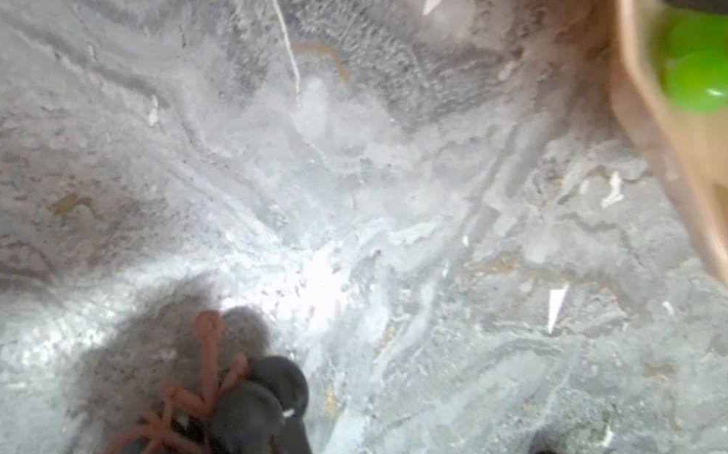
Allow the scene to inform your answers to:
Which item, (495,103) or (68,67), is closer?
(68,67)

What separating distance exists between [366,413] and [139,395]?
80 millimetres

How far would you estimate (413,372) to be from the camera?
18.7 centimetres

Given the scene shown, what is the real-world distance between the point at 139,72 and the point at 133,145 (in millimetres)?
16

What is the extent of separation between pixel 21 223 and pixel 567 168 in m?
0.182

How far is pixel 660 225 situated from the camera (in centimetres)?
24.6

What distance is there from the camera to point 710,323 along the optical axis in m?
0.298

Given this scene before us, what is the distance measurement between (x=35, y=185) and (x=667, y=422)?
0.324 metres

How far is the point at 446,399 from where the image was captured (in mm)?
201

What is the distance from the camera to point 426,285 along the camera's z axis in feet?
0.585

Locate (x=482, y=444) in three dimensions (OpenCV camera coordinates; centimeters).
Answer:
(4.5, 8.1, 22.3)

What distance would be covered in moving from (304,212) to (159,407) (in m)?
0.065

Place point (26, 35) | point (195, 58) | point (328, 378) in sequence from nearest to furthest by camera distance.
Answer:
point (26, 35) < point (195, 58) < point (328, 378)

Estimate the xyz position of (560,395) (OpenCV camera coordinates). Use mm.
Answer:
(82, 67, 243)

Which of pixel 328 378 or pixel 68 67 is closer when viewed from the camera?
pixel 68 67

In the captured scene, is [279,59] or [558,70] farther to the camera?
[558,70]

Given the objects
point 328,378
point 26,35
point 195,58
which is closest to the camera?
point 26,35

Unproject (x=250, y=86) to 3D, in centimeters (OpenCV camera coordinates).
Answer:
(-3.0, -3.4, 12.2)

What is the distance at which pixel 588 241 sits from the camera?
0.723ft

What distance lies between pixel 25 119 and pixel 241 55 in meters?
0.052

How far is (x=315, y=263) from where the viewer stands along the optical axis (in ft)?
0.492

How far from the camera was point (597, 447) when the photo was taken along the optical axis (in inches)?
10.80

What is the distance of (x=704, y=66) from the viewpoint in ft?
0.582
